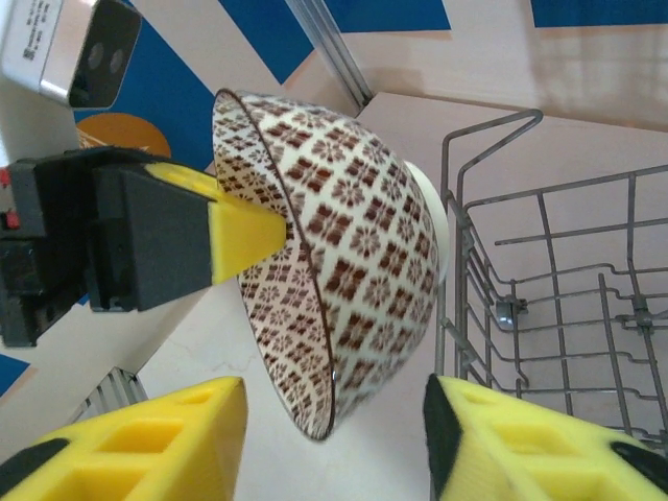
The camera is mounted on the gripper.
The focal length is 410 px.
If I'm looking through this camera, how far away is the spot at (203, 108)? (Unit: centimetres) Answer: 68.5 cm
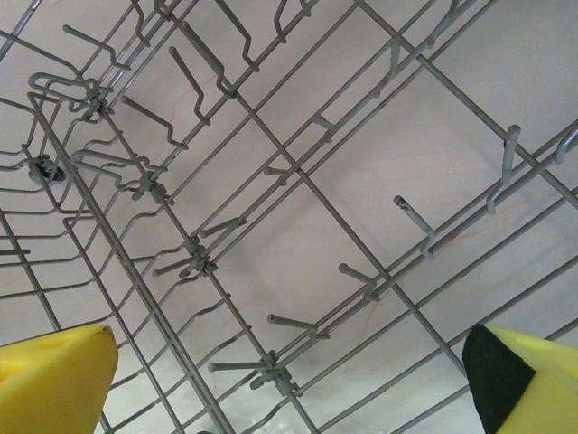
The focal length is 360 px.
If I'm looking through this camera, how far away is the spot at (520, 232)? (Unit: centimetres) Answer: 22.8 cm
